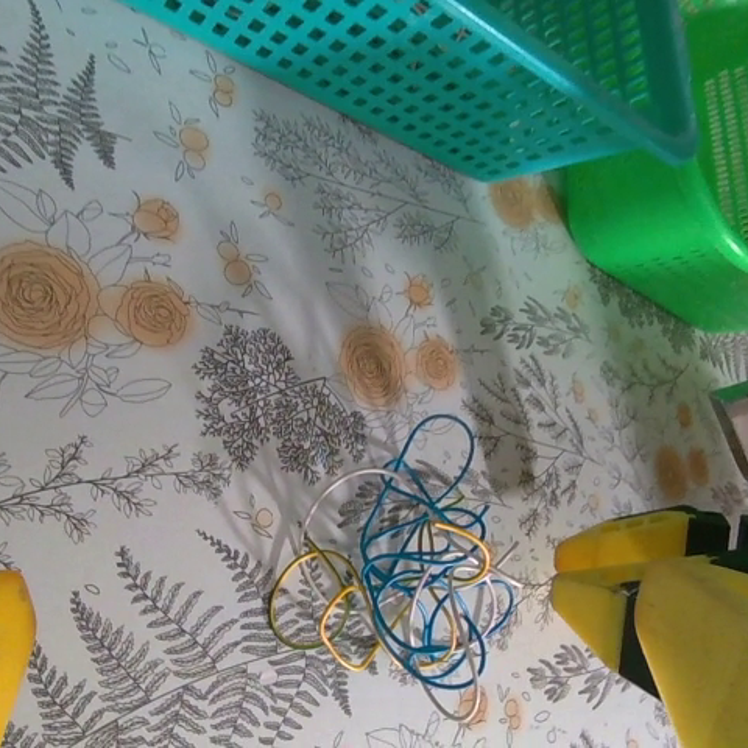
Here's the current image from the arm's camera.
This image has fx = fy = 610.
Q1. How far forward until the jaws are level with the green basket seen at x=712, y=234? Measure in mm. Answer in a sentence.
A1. Projected onto the approach axis, the distance from the fingertips to the green basket seen at x=712, y=234 comes to 250mm.

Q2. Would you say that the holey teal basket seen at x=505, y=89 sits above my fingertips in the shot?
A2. Yes.

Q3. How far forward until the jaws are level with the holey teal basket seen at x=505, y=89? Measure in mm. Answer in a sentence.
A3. Projected onto the approach axis, the distance from the fingertips to the holey teal basket seen at x=505, y=89 comes to 224mm.

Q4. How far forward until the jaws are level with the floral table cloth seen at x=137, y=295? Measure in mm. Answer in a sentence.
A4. Projected onto the approach axis, the distance from the fingertips to the floral table cloth seen at x=137, y=295 comes to 151mm.

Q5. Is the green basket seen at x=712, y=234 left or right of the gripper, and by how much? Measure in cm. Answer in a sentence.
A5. To be in line with the green basket seen at x=712, y=234, the fingertips should slide 20.4cm right.

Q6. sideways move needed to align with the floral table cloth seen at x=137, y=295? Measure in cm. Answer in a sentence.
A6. With respect to the gripper tips, the lateral displacement of the floral table cloth seen at x=137, y=295 is 7.2cm left.

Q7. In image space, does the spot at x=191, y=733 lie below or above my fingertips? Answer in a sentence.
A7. The spot at x=191, y=733 appears below the fingertips in the photo.

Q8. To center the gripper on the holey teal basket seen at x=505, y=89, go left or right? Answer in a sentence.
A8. Compared with the jaws, the holey teal basket seen at x=505, y=89 is off to the right.

